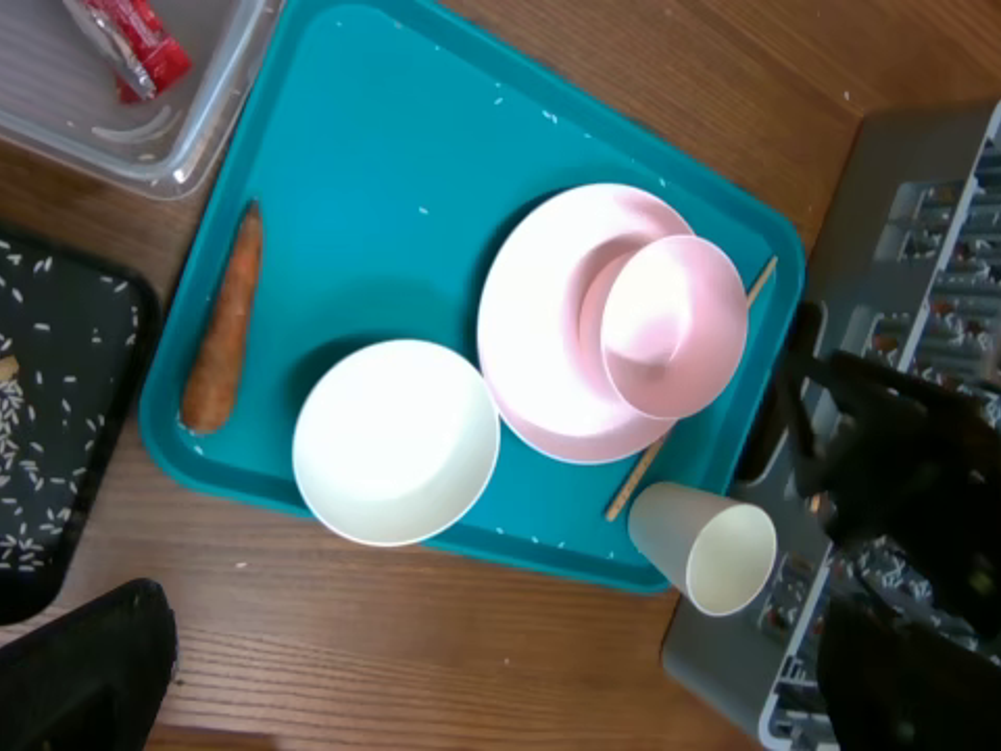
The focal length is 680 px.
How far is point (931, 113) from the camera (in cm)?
50.2
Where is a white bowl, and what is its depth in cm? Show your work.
Pixel: (397, 439)
Endpoints: (295, 443), (499, 443)
Span in the image = 499 - 295 = 204 px
Real span ≈ 11.8 cm
Depth = focal length × real span / span in the image = 680 × 11.8 / 204 = 39.3 cm
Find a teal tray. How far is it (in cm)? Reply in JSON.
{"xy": [409, 136], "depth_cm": 39.8}
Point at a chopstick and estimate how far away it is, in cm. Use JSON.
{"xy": [768, 272], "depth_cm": 52.4}
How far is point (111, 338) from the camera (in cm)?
35.3
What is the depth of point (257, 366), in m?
0.386
